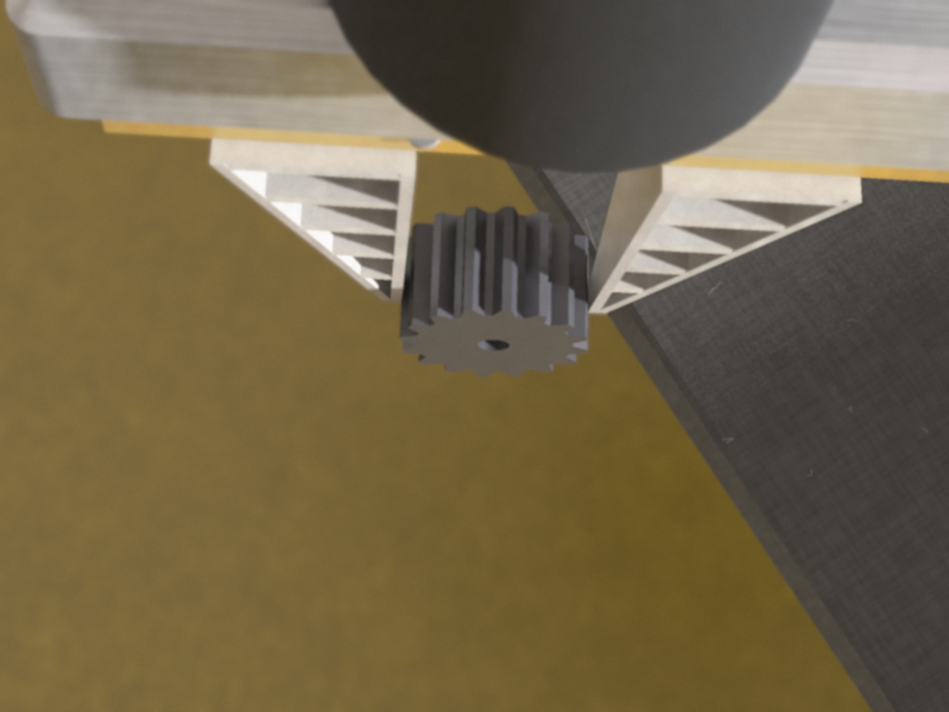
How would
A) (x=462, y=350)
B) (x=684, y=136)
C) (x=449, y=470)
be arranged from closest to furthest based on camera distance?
(x=684, y=136) → (x=462, y=350) → (x=449, y=470)

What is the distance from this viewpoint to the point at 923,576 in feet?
1.497

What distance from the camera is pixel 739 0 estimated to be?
6.44 inches

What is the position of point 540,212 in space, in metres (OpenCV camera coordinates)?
(0.012, -0.026, 0.304)

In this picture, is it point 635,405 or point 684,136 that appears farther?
point 635,405

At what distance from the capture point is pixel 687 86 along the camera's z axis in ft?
0.585

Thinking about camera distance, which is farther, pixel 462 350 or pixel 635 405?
pixel 635 405

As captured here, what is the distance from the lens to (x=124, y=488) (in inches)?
54.77

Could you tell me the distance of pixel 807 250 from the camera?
474 mm

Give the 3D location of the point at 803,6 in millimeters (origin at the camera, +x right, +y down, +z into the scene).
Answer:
(35, -37, 174)

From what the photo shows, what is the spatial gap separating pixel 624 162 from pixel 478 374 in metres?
0.138

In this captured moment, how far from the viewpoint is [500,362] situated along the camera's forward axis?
1.051ft

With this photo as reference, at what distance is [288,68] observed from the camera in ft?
0.688

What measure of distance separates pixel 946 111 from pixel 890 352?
261mm

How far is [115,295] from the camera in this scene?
4.673 ft

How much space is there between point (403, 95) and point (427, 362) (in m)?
0.132

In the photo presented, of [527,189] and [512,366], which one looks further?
[527,189]

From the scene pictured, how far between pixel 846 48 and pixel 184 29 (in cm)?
8.3

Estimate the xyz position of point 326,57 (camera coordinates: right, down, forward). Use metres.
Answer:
(-0.018, -0.037, 0.207)

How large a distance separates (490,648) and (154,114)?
46.47 inches

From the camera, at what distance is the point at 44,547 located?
1381mm

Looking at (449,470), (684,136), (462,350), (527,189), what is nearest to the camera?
(684,136)

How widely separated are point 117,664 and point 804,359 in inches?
39.65
